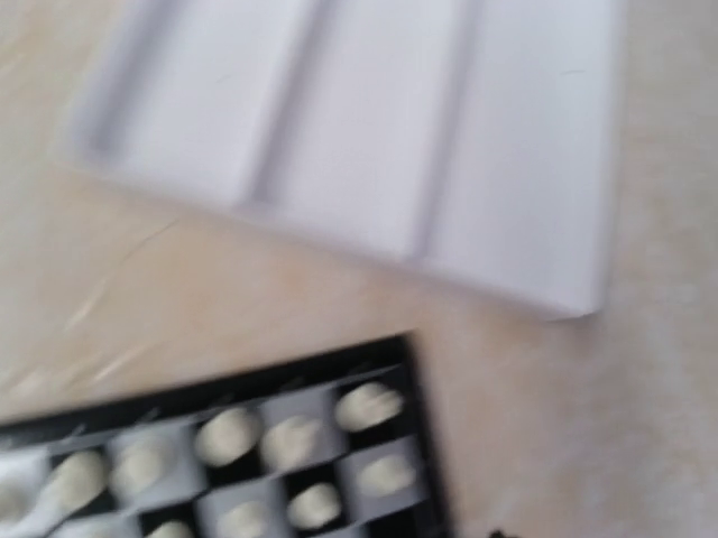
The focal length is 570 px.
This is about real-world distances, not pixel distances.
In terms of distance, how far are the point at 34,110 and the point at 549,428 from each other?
12.44 inches

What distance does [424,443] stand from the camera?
0.261 m

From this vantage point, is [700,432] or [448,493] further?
[700,432]

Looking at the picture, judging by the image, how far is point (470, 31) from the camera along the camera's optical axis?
33.5 cm

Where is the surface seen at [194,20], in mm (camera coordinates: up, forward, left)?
(133, 286, 85)

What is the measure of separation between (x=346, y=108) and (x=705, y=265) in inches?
10.46

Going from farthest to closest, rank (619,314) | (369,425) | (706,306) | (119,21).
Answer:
1. (706,306)
2. (619,314)
3. (119,21)
4. (369,425)

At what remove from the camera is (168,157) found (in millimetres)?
268

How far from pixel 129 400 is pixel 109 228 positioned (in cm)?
8.2

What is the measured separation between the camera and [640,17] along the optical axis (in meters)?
0.388

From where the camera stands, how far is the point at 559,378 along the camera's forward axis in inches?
12.07

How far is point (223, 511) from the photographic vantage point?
0.749 feet

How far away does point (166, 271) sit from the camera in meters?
0.260

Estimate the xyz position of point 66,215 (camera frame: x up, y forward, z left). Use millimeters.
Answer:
(25, 251, 134)

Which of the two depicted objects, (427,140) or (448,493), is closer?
(448,493)

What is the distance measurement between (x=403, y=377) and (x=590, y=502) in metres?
0.142

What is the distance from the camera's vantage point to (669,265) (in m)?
0.347

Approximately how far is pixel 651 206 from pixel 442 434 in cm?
20.9

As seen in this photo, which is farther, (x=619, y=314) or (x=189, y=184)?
(x=619, y=314)

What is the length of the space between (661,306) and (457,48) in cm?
20.6

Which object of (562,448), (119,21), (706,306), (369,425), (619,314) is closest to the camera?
(369,425)

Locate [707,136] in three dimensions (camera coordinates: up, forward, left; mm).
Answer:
(100, 383, -266)

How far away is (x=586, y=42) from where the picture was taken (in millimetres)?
364
